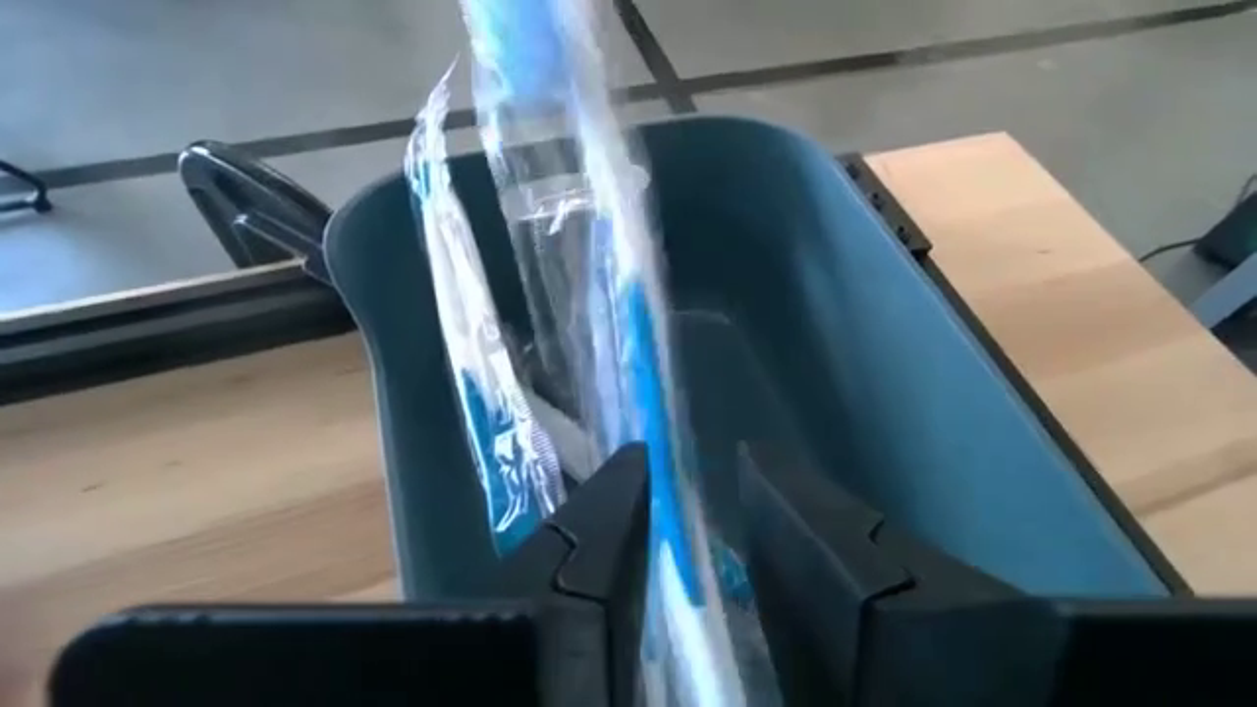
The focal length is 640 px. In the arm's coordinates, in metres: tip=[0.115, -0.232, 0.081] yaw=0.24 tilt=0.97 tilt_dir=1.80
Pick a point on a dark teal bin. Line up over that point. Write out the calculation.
Dark teal bin: at (863, 336)
Going straight down, the gripper lands at: (669, 603)
Offset right in the picture ≈ 0.055 m
Offset up in the picture ≈ 0.064 m
Picture right, in the arm's axes = (cos(yaw), sin(yaw)) = (cos(0.24), sin(0.24)) = (0.971, 0.238)
Picture up, in the arm's axes = (-sin(yaw), cos(yaw)) = (-0.238, 0.971)
Move = offset right · picture right + offset up · picture up = 0.055 · (0.971, 0.238) + 0.064 · (-0.238, 0.971) = (0.038, 0.075) m
Target = tip + move = (0.115, -0.232) + (0.038, 0.075) = (0.153, -0.157) m
Distance to move = √(0.038² + 0.075²) = 0.084 m
Lined up before the move (within 0.02 m)? 0.084 ≥ 0.02, so no
